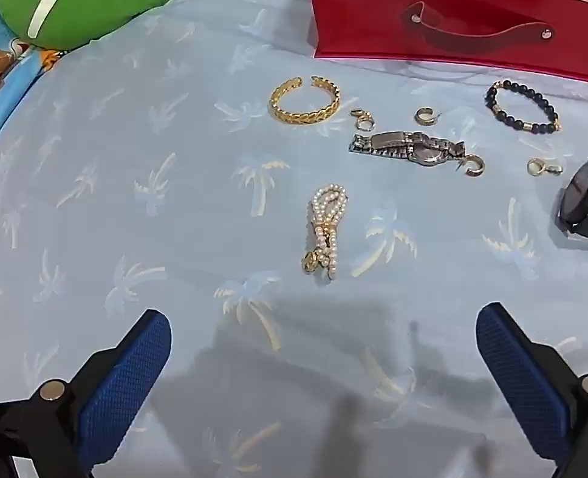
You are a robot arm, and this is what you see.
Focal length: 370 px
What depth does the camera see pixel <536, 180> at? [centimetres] Roughly 23.0 centimetres.
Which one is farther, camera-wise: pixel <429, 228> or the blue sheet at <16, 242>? The blue sheet at <16, 242> is the farther one.
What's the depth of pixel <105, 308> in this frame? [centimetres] Roughly 23.4 centimetres from the viewpoint.
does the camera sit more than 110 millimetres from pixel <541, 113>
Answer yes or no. Yes
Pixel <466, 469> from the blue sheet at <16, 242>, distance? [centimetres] They're about 38.3 centimetres apart.
